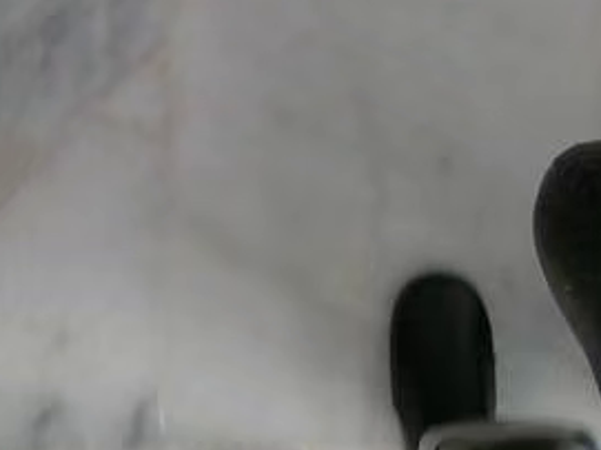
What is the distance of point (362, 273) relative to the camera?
67.6cm

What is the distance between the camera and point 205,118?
66.9 centimetres

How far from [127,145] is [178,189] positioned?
5.1 cm

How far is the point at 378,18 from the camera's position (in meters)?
0.67

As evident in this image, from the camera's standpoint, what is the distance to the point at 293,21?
66.5 cm

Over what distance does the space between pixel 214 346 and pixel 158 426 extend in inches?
2.85

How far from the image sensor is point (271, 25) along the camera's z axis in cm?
66.5

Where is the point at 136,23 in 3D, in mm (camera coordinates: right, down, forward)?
(-124, -152, 665)

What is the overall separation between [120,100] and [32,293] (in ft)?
0.53

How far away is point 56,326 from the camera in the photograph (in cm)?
67.8

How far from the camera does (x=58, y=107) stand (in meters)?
0.67

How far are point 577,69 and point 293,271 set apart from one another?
252 mm

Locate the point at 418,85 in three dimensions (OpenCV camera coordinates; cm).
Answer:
(8.6, -10.3, 66.8)

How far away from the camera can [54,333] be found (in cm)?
67.8

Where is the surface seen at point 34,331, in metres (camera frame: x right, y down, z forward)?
(-0.201, 0.081, 0.678)

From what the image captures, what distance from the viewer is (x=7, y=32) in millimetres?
665

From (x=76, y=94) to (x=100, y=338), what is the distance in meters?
0.18

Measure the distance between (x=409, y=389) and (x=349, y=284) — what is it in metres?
0.08
